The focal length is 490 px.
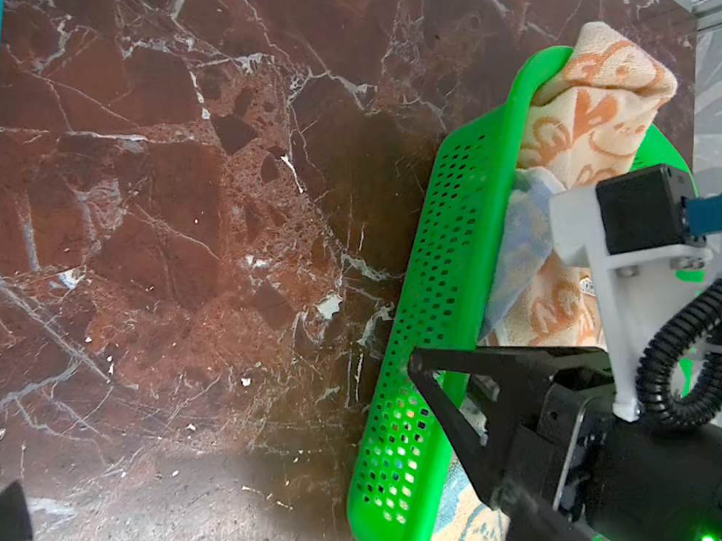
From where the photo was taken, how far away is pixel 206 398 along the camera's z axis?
0.294m

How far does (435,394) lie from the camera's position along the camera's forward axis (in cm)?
27.3

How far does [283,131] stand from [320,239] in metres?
0.073

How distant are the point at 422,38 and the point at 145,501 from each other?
0.369 meters

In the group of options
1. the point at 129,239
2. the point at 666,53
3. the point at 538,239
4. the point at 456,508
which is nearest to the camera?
the point at 129,239

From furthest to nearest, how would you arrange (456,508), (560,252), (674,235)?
(456,508), (560,252), (674,235)

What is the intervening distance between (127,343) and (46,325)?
0.145ft

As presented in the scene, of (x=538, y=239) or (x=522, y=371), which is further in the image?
(x=538, y=239)

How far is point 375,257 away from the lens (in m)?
0.379

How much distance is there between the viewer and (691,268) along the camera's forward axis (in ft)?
0.732

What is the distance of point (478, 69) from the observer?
1.471 ft

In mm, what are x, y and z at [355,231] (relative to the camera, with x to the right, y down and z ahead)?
(-7, -27, 365)

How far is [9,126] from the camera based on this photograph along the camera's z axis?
0.713ft

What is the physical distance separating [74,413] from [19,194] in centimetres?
11.3

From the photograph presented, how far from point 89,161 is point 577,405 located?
0.250 metres

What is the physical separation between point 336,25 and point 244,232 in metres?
0.158

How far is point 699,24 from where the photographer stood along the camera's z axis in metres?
0.770

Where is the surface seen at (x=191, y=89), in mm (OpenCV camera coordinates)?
(-103, -103, 280)

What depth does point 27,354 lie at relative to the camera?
228 mm

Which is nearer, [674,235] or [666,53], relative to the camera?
[674,235]

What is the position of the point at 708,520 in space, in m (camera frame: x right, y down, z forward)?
(0.113, 0.077, 0.196)

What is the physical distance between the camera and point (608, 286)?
221mm
